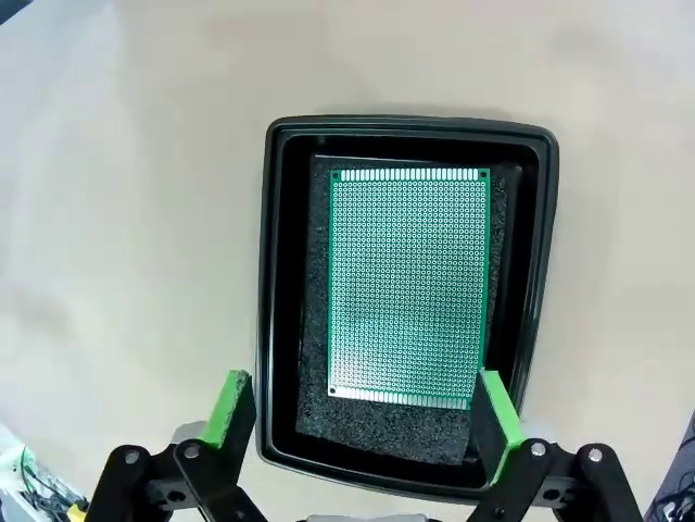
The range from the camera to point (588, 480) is 3.1 in.
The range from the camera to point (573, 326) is 7.2 in.
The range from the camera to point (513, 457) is 3.5 in.
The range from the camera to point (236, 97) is 8.8 in.
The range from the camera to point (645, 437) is 6.8 in.
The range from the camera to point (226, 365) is 9.6 in.
